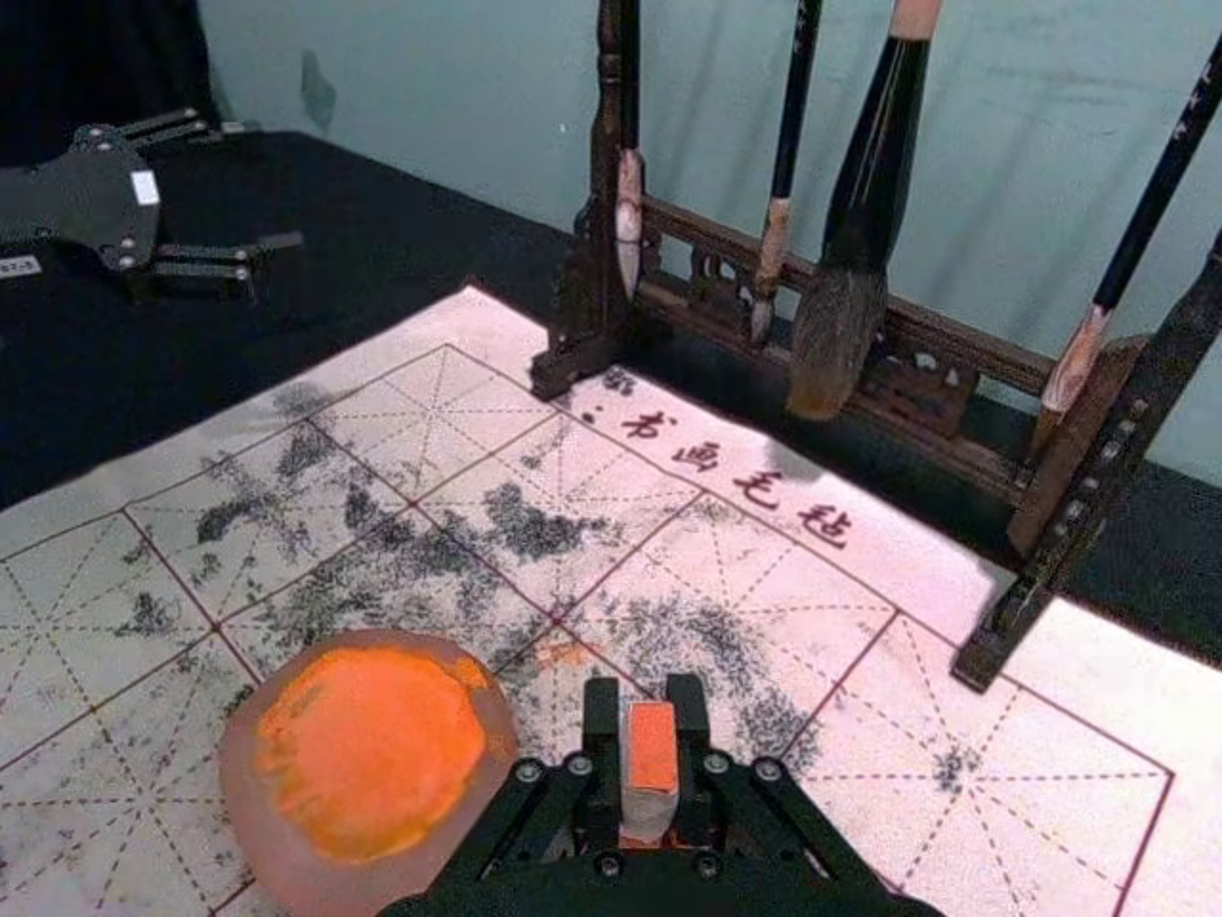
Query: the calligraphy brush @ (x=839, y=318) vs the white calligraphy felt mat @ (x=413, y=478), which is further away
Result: the white calligraphy felt mat
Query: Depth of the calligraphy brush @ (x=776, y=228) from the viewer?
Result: 297 millimeters
